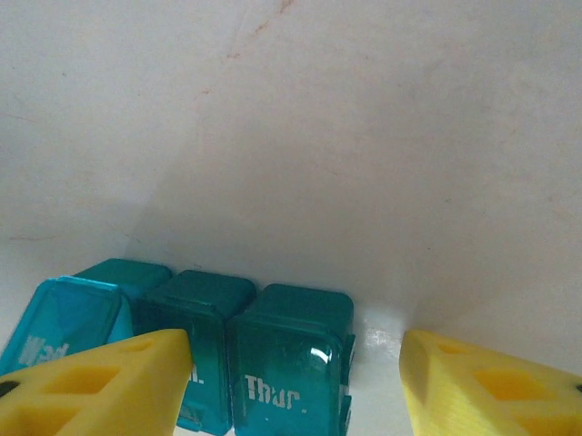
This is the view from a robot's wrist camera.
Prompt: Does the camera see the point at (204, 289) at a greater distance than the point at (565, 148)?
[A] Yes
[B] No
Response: [A]

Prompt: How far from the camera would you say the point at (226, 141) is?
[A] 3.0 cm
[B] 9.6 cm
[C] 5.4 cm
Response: [B]

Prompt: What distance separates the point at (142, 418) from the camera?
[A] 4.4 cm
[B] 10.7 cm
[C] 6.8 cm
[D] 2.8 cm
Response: [C]

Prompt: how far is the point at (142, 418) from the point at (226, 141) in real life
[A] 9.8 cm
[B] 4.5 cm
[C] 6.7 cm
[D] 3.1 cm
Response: [C]

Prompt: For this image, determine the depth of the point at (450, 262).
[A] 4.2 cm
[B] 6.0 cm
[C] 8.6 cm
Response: [C]

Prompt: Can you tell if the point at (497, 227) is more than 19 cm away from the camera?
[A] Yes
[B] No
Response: [B]

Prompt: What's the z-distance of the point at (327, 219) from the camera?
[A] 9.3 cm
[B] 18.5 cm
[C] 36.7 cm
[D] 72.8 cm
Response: [A]

